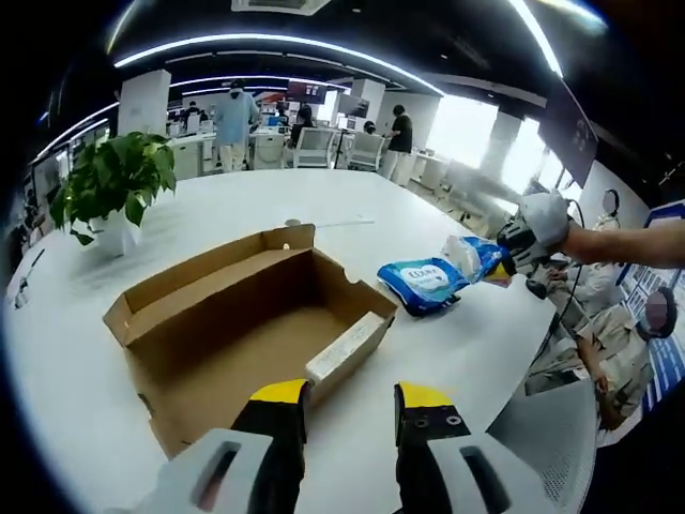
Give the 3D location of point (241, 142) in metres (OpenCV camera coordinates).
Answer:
(-1.280, -1.561, 2.014)

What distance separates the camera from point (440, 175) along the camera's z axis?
3.838 metres

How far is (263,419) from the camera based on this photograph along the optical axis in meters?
0.069

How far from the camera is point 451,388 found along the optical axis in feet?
0.935

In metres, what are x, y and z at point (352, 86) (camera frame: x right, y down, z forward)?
(-0.004, -4.841, 4.131)

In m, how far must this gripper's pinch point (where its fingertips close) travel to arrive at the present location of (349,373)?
0.168

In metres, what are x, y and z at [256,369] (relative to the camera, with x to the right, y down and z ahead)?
(-0.122, 0.115, 0.251)

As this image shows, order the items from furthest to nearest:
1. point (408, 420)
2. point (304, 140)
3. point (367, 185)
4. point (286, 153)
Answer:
point (286, 153)
point (304, 140)
point (367, 185)
point (408, 420)

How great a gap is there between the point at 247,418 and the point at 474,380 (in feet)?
1.146

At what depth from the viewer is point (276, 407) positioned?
78 millimetres

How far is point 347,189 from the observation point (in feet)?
2.803

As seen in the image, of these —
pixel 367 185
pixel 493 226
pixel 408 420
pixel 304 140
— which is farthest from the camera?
pixel 304 140

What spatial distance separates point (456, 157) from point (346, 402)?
5.005m

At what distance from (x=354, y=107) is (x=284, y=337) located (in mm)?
3731

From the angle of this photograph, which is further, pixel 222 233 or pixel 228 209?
pixel 228 209

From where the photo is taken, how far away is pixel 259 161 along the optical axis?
8.088 feet

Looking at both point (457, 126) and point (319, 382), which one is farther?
point (457, 126)

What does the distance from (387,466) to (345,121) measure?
3.938m

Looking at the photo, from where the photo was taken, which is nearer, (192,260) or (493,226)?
(192,260)

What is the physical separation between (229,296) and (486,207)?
237.9 centimetres

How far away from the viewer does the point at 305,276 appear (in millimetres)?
338

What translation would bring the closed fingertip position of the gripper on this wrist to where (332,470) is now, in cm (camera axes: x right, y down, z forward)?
(-2.0, 15.6, 5.4)

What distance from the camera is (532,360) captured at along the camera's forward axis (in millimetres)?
345

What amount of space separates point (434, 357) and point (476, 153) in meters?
4.786

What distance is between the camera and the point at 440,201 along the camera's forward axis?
367.5cm

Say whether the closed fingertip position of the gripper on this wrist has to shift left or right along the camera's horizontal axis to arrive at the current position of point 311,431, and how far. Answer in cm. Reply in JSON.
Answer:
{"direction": "left", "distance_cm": 4.4}

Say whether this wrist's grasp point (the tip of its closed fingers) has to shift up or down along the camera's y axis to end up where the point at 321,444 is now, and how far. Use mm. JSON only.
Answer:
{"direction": "down", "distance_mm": 134}
